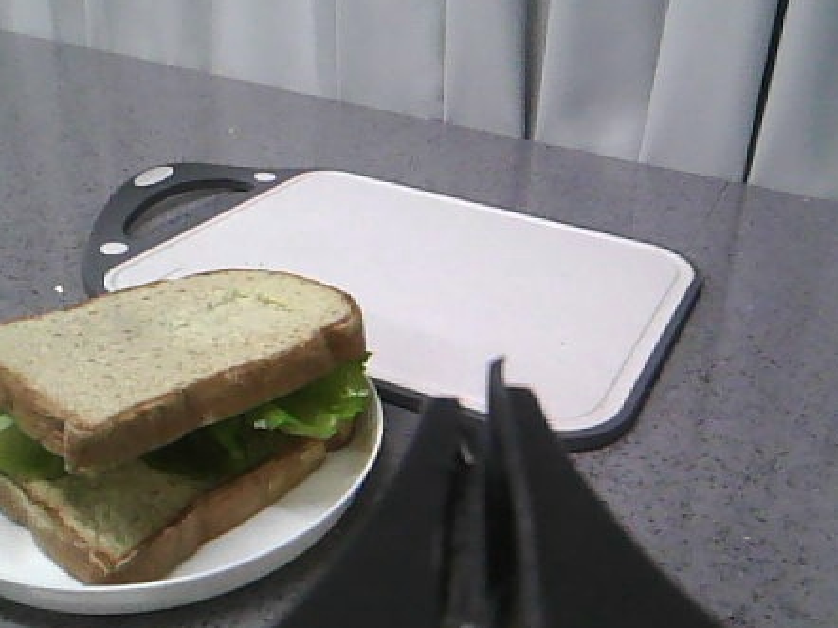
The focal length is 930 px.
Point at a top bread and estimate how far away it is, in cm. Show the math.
Location: (105, 378)
Endpoints: (1, 409), (359, 310)
Size in the image = √((359 - 1)² + (409 - 310)²) = 371 px
Actual size ≈ 13.8 cm
Distance from the camera = focal length × actual size / size in the image = 930 × 13.8 / 371 = 34.6 cm
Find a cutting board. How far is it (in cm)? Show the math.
Location: (463, 283)
Endpoints: (103, 211), (660, 359)
Size in the image = √((660 - 103)² + (359 - 211)²) = 576 px
Actual size ≈ 35.9 cm
Distance from the camera = focal length × actual size / size in the image = 930 × 35.9 / 576 = 58.0 cm
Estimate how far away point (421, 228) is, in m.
0.632
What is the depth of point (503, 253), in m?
0.603
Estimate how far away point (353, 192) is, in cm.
68.0
